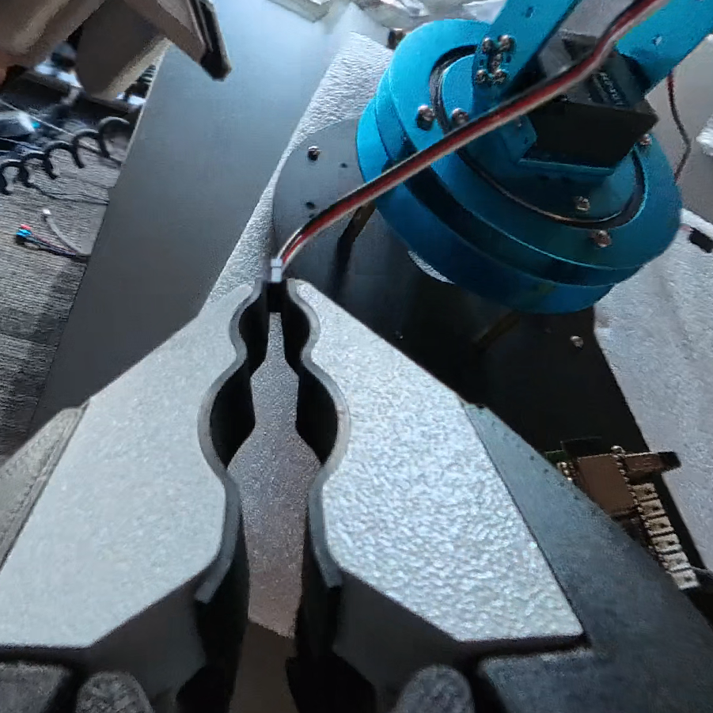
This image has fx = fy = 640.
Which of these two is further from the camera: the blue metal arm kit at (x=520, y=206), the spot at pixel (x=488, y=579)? I'd go with the blue metal arm kit at (x=520, y=206).
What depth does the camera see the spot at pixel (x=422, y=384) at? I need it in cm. Roughly 10.2 cm from the viewpoint.
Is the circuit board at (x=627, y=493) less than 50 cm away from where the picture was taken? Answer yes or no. yes
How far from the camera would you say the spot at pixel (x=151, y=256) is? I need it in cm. It's about 24.0 cm away.
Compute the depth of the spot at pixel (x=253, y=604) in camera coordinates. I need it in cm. I'd estimate 19.3 cm.
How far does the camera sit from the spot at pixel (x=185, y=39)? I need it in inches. I'd say 7.5 in.
